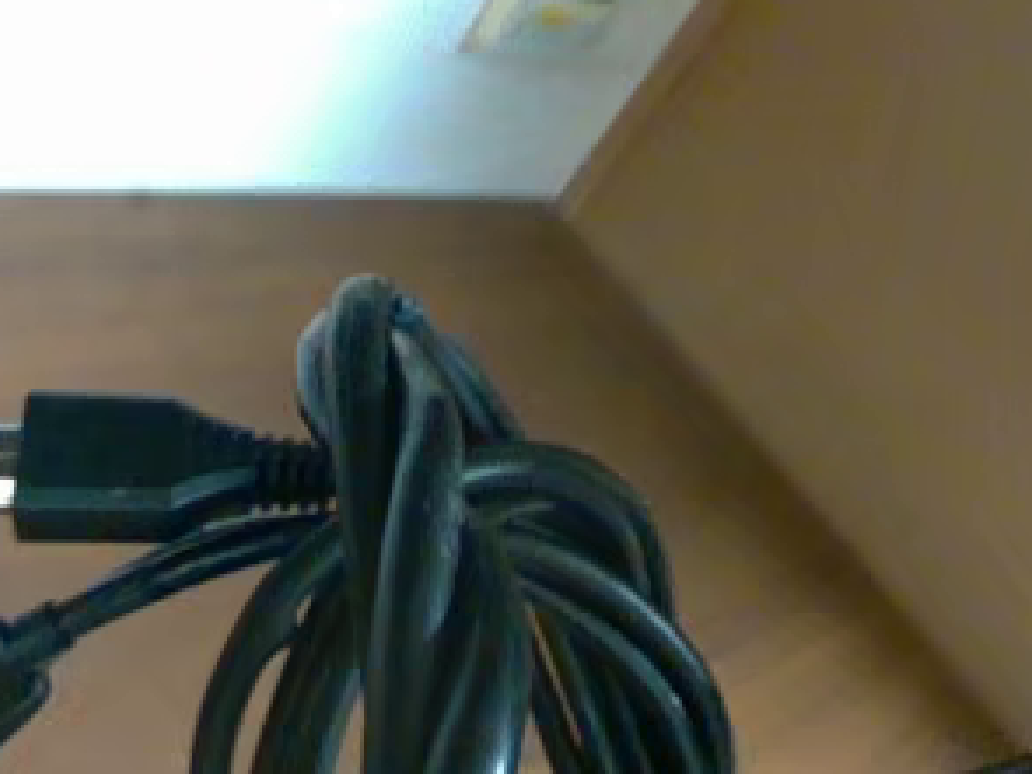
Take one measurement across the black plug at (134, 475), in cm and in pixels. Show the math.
Actual span: about 2.1 cm
Edge pixels: (134, 397), (134, 541)
Apparent span = 541 - 397 = 144 px
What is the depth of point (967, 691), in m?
0.841
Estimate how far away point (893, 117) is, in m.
0.841
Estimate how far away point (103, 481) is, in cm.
14.9
